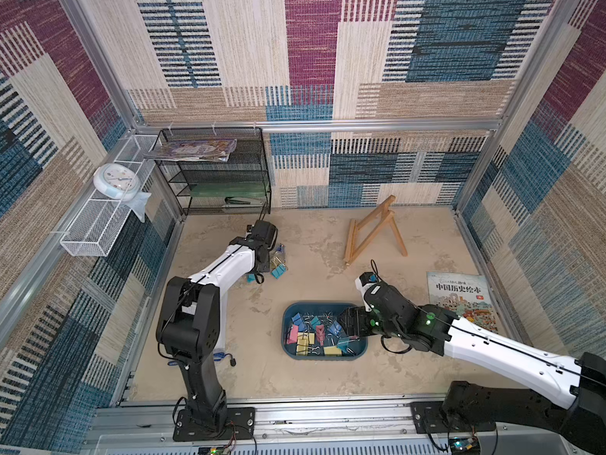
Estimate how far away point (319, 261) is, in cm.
107.0
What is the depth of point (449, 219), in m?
1.201
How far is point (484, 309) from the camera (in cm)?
93.3
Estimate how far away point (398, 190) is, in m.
1.208
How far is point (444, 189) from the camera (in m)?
1.205
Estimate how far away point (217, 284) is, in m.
0.533
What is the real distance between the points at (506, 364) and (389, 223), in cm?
55.1
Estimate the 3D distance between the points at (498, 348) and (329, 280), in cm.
59.0
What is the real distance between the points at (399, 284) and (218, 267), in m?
0.652
